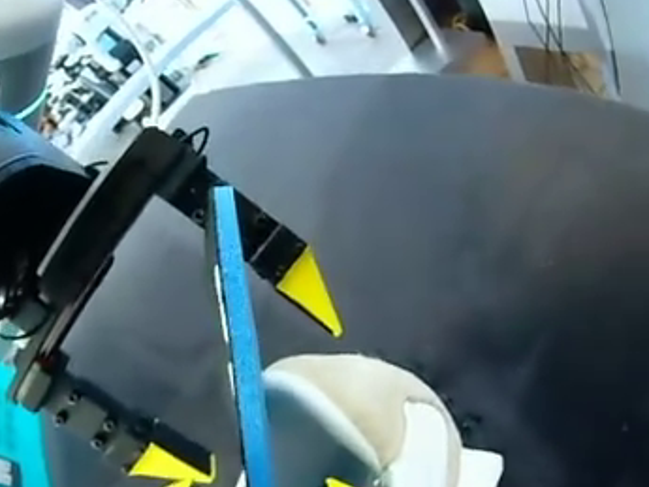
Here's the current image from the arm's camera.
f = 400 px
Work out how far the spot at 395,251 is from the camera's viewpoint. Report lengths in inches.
11.1 inches.
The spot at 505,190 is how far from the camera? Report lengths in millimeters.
Roughly 264 millimeters.
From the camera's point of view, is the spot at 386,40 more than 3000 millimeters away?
no
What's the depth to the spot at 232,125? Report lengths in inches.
It's about 23.7 inches away.
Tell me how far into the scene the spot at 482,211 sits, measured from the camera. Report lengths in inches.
It's roughly 10.4 inches from the lens.
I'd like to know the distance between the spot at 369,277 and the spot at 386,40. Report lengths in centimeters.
The distance is about 232.1 centimeters.
